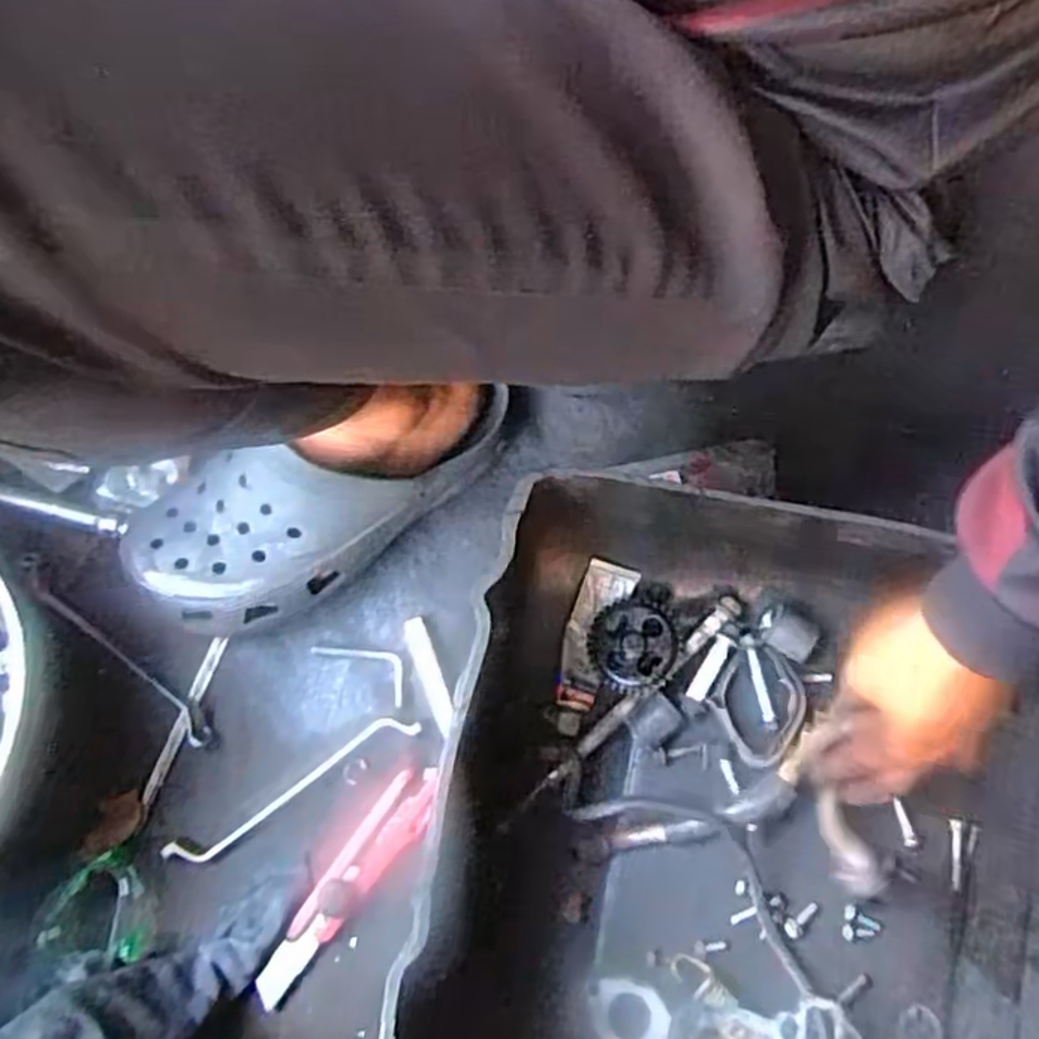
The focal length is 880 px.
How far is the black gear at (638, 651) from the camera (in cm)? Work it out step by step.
Edges: (631, 597), (631, 691)
Physical size across the line of sight ≈ 6.0 cm
Size in pixels = 691 - 597 = 94 px
Depth = focal length · physical size / size in pixels = 880 · 6.0 / 94 = 56.2 cm
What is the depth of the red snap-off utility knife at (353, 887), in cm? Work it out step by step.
Edges: (437, 768), (260, 1002)
Physical size across the line of sight ≈ 18.6 cm
Size in pixels = √((437 - 260)² + (1002 - 768)²) = 293 px
Depth = focal length · physical size / size in pixels = 880 · 18.6 / 293 = 55.9 cm
